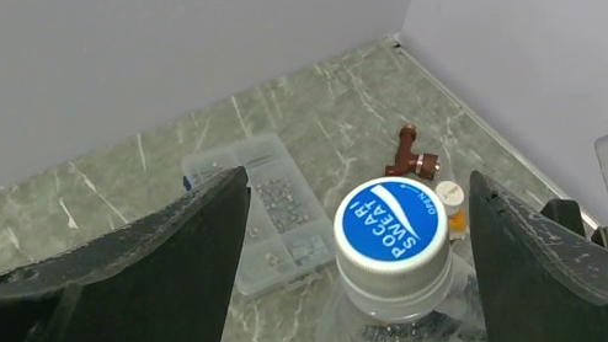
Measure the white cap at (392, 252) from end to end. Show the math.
Real size ~ 3.8 cm
Endpoints: (387, 177), (397, 321)
Size in the image = sqrt((397 - 387)**2 + (321 - 177)**2) = 144 px
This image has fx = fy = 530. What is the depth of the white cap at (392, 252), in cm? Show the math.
Depth = focal length * real size / size in the image = 530 * 3.8 / 144 = 14.0 cm
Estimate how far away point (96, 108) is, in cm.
66.1
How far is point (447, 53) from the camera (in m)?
0.987
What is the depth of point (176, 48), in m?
0.686
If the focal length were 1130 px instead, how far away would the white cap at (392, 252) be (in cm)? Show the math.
Depth = focal length * real size / size in the image = 1130 * 3.8 / 144 = 29.8 cm
